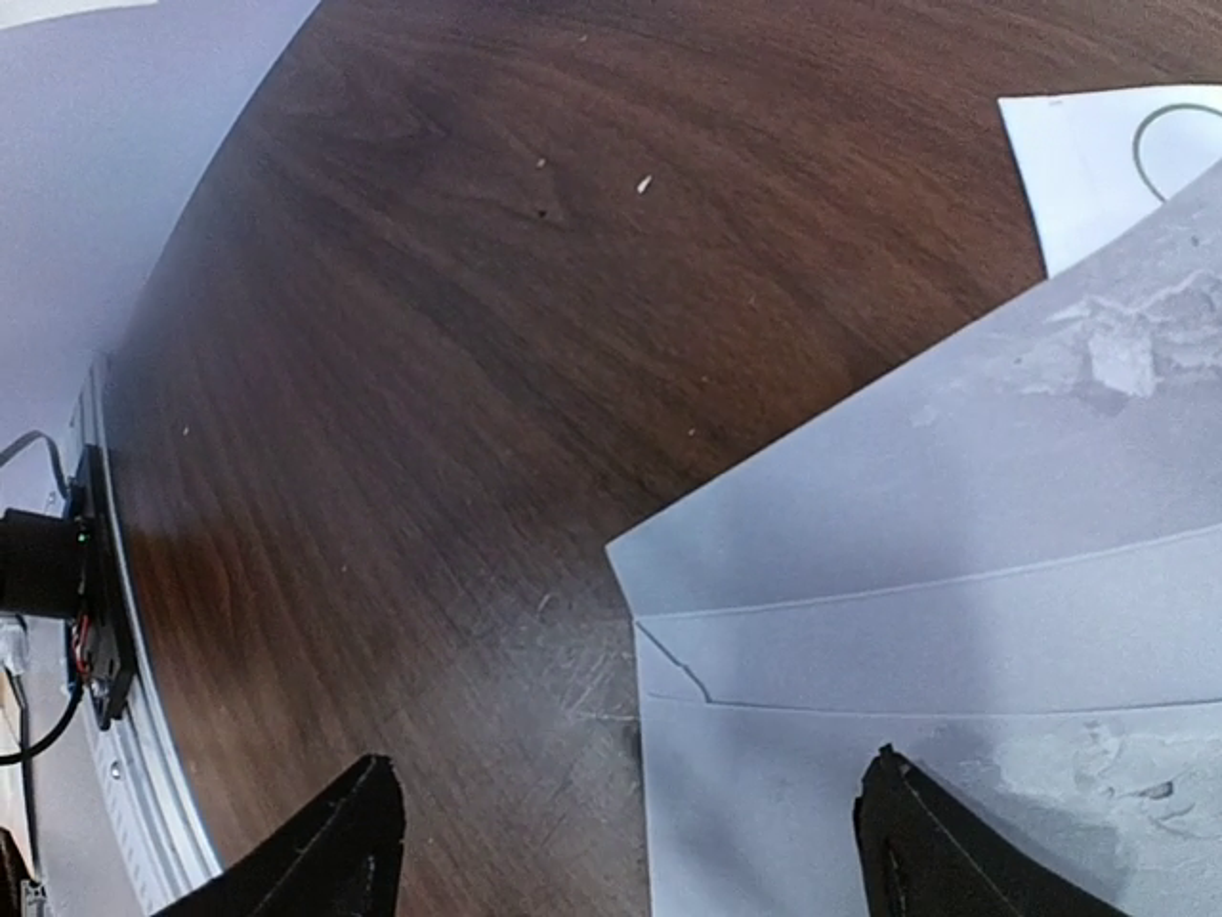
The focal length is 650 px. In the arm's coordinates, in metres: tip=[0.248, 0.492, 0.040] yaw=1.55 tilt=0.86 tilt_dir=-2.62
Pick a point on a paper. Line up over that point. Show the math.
Paper: pixel (1100, 157)
Spot straight below the gripper: (692, 776)
Gap right in the picture ≈ 0.096 m
Gap up in the picture ≈ 0.106 m
Picture right, in the arm's axes = (cos(yaw), sin(yaw)) = (cos(1.55), sin(1.55)) = (0.021, 1.000)
Picture up, in the arm's axes = (-sin(yaw), cos(yaw)) = (-1.000, 0.021)
Move = gap right × picture right + gap up × picture up = 0.096 × (0.021, 1.000) + 0.106 × (-1.000, 0.021) = (-0.104, 0.098) m
Goal = tip + move = (0.248, 0.492) + (-0.104, 0.098) = (0.144, 0.590) m
Distance to move = √((-0.104)² + 0.098²) = 0.143 m
Lined up to begin with (within 0.02 m)? 0.143 ≥ 0.02, so no
